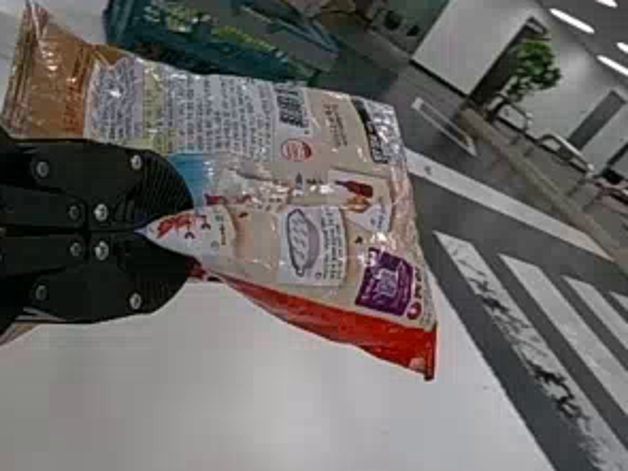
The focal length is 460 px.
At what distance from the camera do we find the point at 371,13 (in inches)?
330.42

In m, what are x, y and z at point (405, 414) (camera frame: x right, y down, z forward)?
(0.083, 0.162, 0.416)

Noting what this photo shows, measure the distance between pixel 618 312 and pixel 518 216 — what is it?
1294 mm

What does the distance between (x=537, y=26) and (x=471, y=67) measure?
61.28 inches

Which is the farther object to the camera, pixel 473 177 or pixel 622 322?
pixel 473 177

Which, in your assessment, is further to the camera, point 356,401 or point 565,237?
point 565,237

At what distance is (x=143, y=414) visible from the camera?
0.292 m

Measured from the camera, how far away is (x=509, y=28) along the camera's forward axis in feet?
31.419

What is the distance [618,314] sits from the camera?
398.8 centimetres

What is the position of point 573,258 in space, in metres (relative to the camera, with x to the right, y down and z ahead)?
(2.683, 0.242, 4.631)

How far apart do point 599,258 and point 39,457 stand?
20.448ft

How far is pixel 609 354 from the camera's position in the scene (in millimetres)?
3069

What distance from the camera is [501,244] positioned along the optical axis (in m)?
3.641

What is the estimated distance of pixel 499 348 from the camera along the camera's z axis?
229.2 cm

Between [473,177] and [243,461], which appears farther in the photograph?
[473,177]

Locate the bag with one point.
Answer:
(250,107)

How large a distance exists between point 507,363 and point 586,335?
130.4 centimetres

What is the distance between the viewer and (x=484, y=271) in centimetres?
298.2
